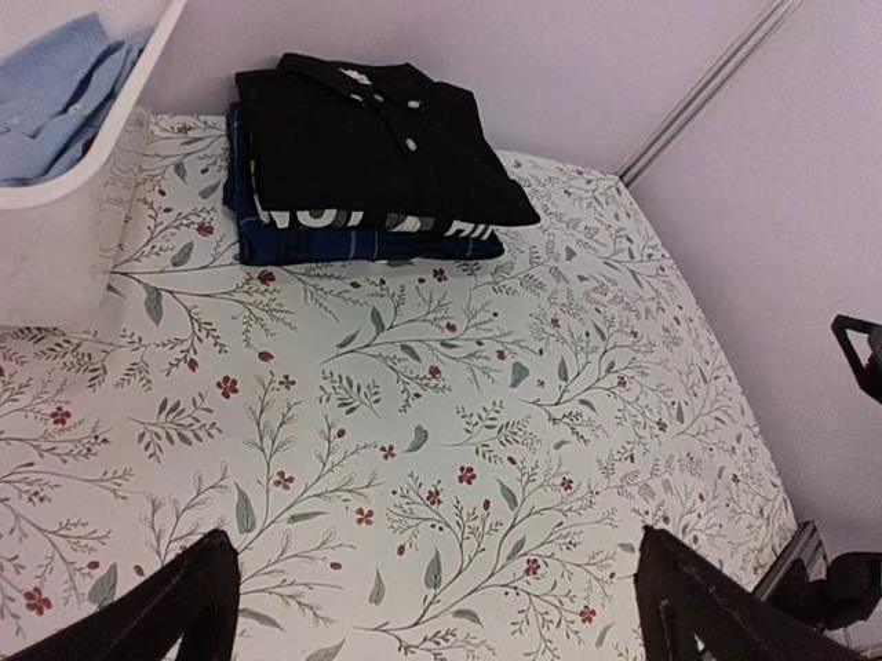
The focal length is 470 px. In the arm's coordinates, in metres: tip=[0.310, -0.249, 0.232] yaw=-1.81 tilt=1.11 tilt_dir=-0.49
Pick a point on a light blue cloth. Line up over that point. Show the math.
Light blue cloth: at (55, 97)
Where the gripper would land: (283, 583)
Gap right in the image ≈ -0.275 m
Gap up in the image ≈ 0.290 m
Image right, in the arm's axes = (cos(yaw), sin(yaw)) = (cos(-1.81), sin(-1.81)) = (-0.237, -0.972)
Image up, in the arm's axes = (-sin(yaw), cos(yaw)) = (0.972, -0.237)
Move = gap right × image right + gap up × image up = -0.275 × (-0.237, -0.972) + 0.290 × (0.972, -0.237) = (0.347, 0.199) m
Goal = tip + move = (0.310, -0.249) + (0.347, 0.199) = (0.657, -0.050) m
Distance to move = √(0.347² + 0.199²) = 0.400 m
Lined up already (within 0.02 m)? 0.400 ≥ 0.02, so no
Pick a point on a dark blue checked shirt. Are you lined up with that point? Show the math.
Dark blue checked shirt: at (303, 245)
Where the gripper would land: (283, 583)
Gap right in the image ≈ -0.026 m (as if seen from straight overhead; perspective puts the point's pixel right of the landing spot)
Gap up in the image ≈ 0.262 m
Image right, in the arm's axes = (cos(yaw), sin(yaw)) = (cos(-1.81), sin(-1.81)) = (-0.237, -0.972)
Image up, in the arm's axes = (-sin(yaw), cos(yaw)) = (0.972, -0.237)
Move = gap right × image right + gap up × image up = -0.026 × (-0.237, -0.972) + 0.262 × (0.972, -0.237) = (0.261, -0.037) m
Goal = tip + move = (0.310, -0.249) + (0.261, -0.037) = (0.571, -0.286) m
Distance to move = √(0.261² + (-0.037)²) = 0.264 m
Lined up (within 0.02 m)? 0.264 ≥ 0.02, so no
